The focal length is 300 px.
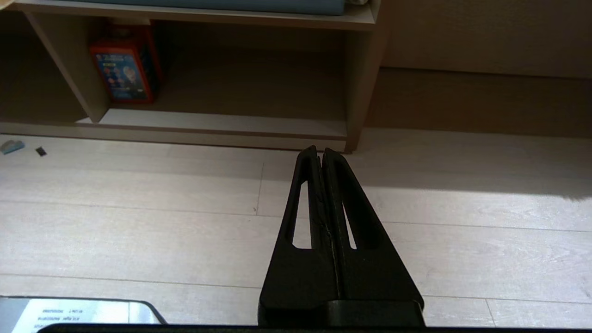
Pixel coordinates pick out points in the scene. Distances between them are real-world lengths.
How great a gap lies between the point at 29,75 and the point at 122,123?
1.544 ft

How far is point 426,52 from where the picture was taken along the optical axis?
125.1 centimetres

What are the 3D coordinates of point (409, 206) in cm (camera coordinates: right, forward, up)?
(32.3, 87.0, -11.3)

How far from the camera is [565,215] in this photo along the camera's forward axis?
87.2 centimetres

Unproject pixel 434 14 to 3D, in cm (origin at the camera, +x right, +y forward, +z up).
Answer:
(52.0, 113.6, 58.4)

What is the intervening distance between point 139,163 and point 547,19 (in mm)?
1558

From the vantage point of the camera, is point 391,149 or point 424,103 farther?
point 424,103

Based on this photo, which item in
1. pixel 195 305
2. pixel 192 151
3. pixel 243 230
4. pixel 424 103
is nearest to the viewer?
pixel 195 305

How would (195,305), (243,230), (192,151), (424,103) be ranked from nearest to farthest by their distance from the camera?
(195,305)
(243,230)
(192,151)
(424,103)

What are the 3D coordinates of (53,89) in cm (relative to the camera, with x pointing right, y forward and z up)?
(-83.6, 101.4, 26.3)

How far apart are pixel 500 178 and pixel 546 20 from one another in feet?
2.291

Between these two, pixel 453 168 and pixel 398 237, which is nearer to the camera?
pixel 398 237

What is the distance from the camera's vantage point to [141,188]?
866 mm

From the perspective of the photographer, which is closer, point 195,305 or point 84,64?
point 195,305

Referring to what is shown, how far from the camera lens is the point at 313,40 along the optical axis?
1204mm

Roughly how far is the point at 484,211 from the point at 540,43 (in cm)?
83.5

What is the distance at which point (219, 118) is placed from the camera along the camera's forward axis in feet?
3.155

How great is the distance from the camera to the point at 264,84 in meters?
1.085

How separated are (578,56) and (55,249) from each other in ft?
6.404

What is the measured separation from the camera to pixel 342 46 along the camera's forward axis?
1199 millimetres

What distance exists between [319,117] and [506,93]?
0.849 meters

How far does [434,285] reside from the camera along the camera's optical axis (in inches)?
28.60

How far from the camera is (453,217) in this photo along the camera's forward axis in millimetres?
852
